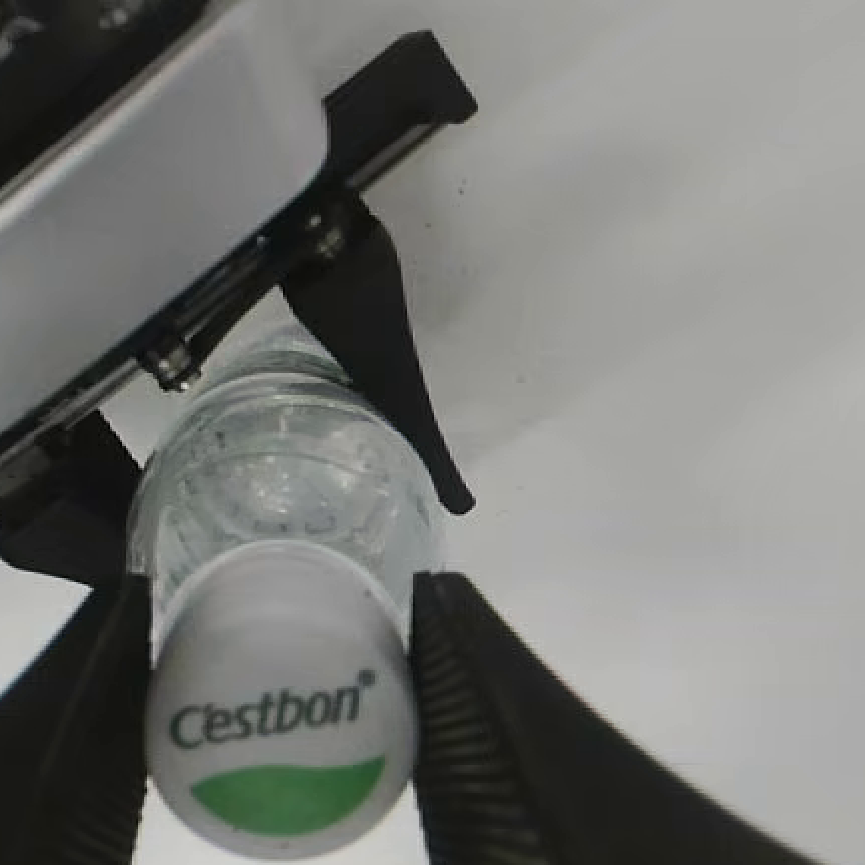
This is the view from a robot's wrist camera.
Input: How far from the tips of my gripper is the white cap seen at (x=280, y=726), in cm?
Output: Around 2.1 centimetres
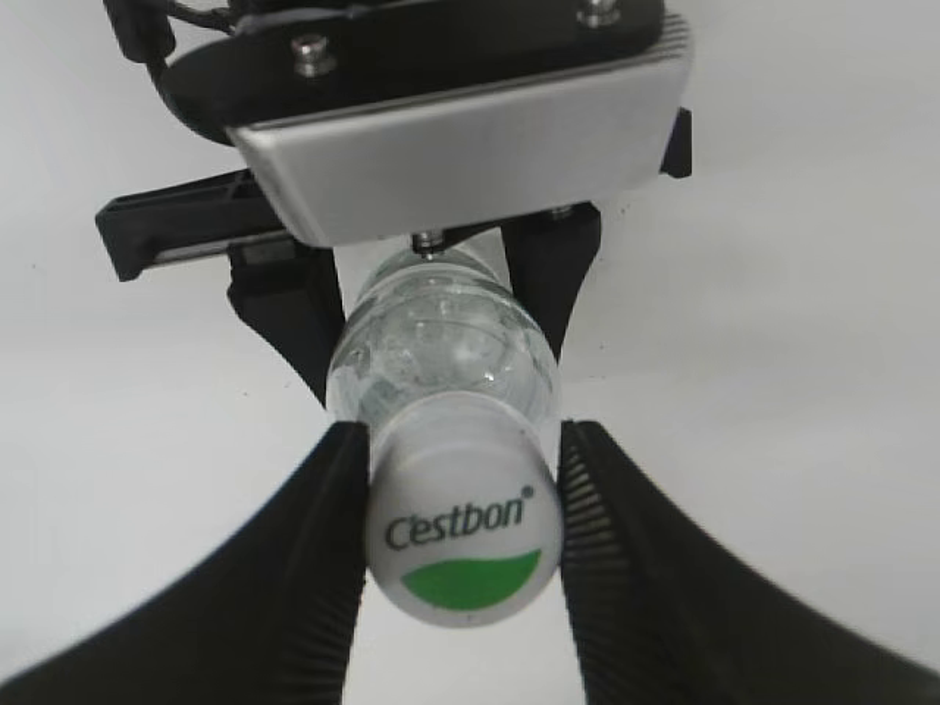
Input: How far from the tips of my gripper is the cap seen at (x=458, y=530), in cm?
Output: Around 2.0 centimetres
